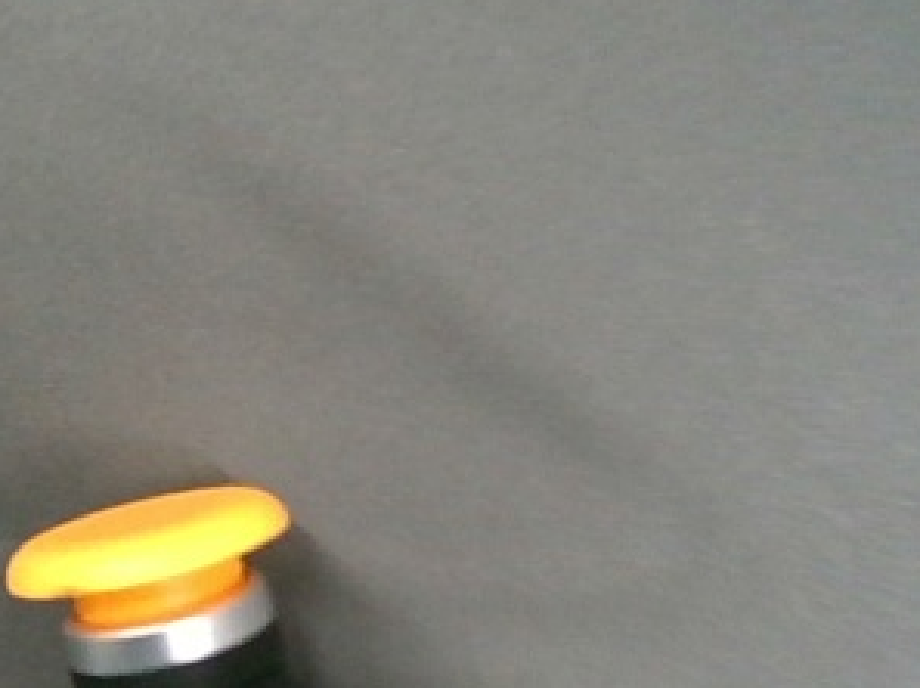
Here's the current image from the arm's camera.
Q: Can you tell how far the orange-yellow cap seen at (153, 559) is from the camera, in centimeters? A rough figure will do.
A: ~16 cm
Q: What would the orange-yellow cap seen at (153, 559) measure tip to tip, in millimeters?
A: ~38 mm
